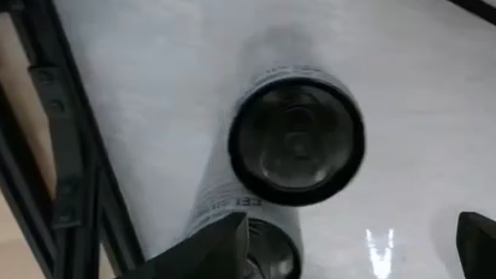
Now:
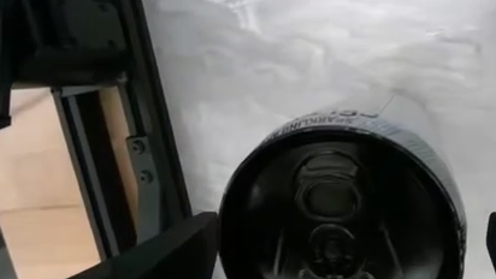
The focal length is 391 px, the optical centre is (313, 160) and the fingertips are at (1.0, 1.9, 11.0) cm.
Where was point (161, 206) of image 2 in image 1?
[78, 135]
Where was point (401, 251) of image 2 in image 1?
[332, 144]
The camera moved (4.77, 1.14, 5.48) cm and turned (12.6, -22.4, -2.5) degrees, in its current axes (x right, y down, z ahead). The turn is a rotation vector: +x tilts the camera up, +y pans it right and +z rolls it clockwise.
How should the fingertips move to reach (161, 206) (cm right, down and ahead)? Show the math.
Match in image 1: (78, 135)
Lens distortion: small
Corrected for the turn = (78, 135) rotated by (-12.6, 22.4, 2.5) degrees = (253, 214)
Shift in x = 253 - 161 = 92 px
Pixels from centre = 253 - 313 = -60 px
Depth = (focal length × move right - pixels from centre × move ahead) / shift = (391 × 4.77 - (-60) × 5.48) / 92 = (1865.07 - (-328.8)) / 92 = 2193.87 / 92 = 23.8 cm
Right of the camera = (x - centre x) × depth / focal length = (161 - 313) × 23.8 / 391 = -9.3 cm
Down from the camera = (y - centre y) × depth / focal length = (206 - 160) × 23.8 / 391 = 2.8 cm
Offset = (right, down, depth) - fingertips = (-9.3, 2.8, 23.8) - (1.0, 1.9, 11.0) = (-10.3, 0.9, 12.8) cm
If I closed now, would that point be between the fingertips? no
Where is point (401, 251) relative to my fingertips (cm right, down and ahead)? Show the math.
Match in image 1: (332, 144)
Lens distortion: small
Corrected for the turn = (332, 144) rotated by (-12.6, 22.4, 2.5) degrees = (498, 239)
Shift in x = 498 - 401 = 97 px
Pixels from centre = 498 - 313 = 185 px
Depth = (focal length × move right - pixels from centre × move ahead) / shift = (391 × 4.77 - 185 × 5.48) / 97 = (1865.07 - 1013.8) / 97 = 851.27 / 97 = 8.8 cm
Right of the camera = (x - centre x) × depth / focal length = (401 - 313) × 8.8 / 391 = 2.0 cm
Down from the camera = (y - centre y) × depth / focal length = (251 - 160) × 8.8 / 391 = 2.0 cm
Offset = (right, down, depth) - fingertips = (2.0, 2.0, 8.8) - (1.0, 1.9, 11.0) = (1.0, 0.1, -2.2) cm
If I closed now, would that point be between the fingertips? yes
